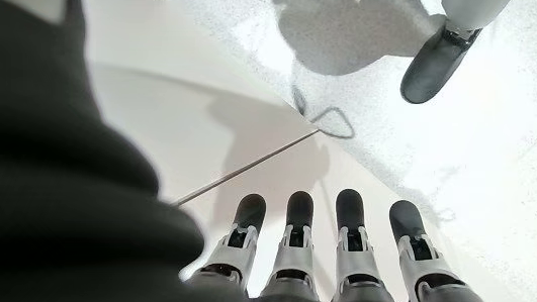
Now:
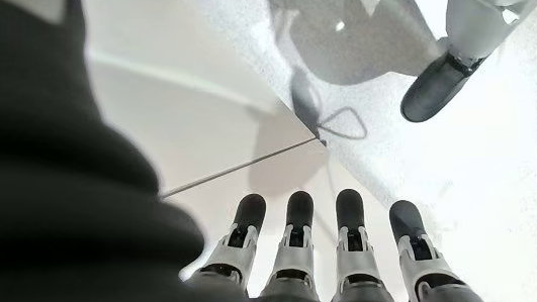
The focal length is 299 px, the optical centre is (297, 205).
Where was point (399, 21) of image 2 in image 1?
[390, 3]
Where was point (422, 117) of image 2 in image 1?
[422, 98]
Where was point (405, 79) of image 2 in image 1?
[401, 61]
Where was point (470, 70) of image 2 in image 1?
[468, 43]
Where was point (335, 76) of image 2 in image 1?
[330, 66]
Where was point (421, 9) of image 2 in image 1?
out of view
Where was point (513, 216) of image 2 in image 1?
[524, 187]
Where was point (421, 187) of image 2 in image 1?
[428, 168]
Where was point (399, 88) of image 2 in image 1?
[396, 71]
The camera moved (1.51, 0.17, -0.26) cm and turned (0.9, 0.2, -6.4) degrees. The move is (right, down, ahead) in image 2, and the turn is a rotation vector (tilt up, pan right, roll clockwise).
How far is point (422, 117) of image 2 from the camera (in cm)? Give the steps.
Match in image 1: (422, 98)
Lens distortion: small
Without the rotation = (422, 98) rotated by (-0.9, -0.2, 6.4) degrees = (431, 118)
Shift in x = 431 − 422 = 9 px, too small to triangulate
Depth by eye ≈ 51.2 cm
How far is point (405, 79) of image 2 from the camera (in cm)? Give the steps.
Match in image 1: (401, 61)
Lens distortion: small
Without the rotation = (401, 61) rotated by (-0.9, -0.2, 6.4) degrees = (414, 79)
Shift in x = 414 − 405 = 9 px, too small to triangulate
Depth by eye ≈ 52.1 cm
